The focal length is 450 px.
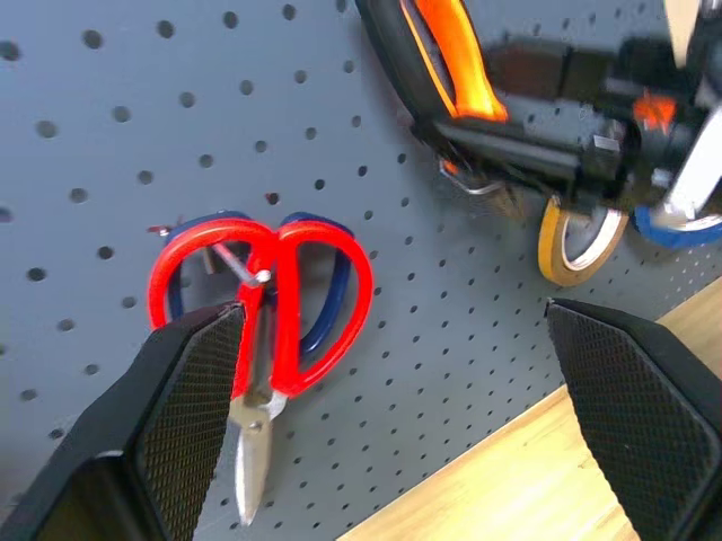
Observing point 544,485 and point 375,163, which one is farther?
point 544,485

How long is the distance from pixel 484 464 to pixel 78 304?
329 millimetres

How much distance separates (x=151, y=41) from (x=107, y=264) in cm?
8.8

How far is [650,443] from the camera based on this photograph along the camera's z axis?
70mm

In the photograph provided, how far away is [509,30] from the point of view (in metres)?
0.227

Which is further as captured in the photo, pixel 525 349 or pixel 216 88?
pixel 525 349

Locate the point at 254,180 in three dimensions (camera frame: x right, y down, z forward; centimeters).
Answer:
(-4.7, -4.0, 19.5)

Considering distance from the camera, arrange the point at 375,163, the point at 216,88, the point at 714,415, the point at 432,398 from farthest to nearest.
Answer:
1. the point at 432,398
2. the point at 375,163
3. the point at 216,88
4. the point at 714,415

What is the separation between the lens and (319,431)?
0.919 ft

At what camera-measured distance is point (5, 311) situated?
6.67 inches

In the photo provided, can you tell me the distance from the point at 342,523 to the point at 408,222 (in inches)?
9.24

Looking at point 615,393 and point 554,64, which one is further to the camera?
point 554,64

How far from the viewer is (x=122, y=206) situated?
0.175m

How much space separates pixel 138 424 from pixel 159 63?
14.7 cm

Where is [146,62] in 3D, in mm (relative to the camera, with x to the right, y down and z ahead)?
(-78, -76, 159)

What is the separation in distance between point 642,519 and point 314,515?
0.925 ft

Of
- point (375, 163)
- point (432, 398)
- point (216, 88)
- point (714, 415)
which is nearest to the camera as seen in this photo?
point (714, 415)

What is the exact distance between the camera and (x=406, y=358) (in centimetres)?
29.2

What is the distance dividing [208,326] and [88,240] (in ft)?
0.405

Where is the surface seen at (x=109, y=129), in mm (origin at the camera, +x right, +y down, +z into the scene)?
(-92, -53, 162)

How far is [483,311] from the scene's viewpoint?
1.025 feet

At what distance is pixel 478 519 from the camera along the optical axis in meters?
0.339

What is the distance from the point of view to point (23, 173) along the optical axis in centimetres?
15.5
